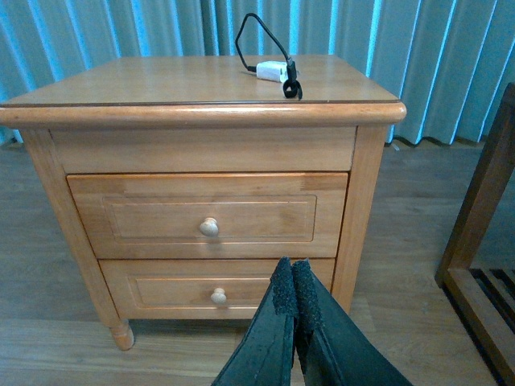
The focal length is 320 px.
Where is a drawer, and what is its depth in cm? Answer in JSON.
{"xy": [147, 216], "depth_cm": 44.2}
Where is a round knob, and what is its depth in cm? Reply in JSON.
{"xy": [208, 228], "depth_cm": 42.9}
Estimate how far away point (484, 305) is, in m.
0.63
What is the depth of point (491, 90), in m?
1.35
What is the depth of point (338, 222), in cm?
44.5
